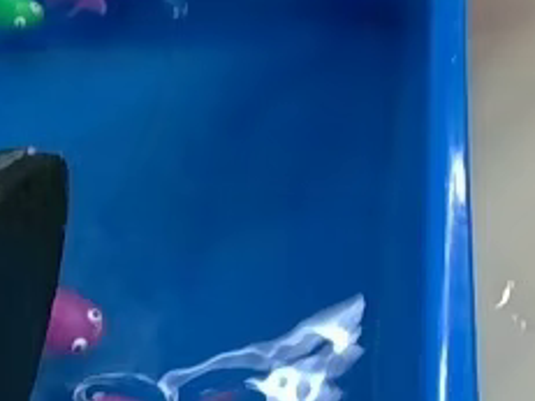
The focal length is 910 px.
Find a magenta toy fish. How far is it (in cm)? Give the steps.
Pixel: (77, 323)
Endpoints: (69, 354), (82, 297)
Span in pixels = √((82 - 69)² + (354 - 297)²) = 58 px
Actual span ≈ 1.5 cm
Distance from the camera = focal length × actual span / span in pixels = 910 × 1.5 / 58 = 23.5 cm
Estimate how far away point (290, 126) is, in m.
0.30
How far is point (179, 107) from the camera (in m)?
0.31
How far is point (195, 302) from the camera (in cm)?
24.8
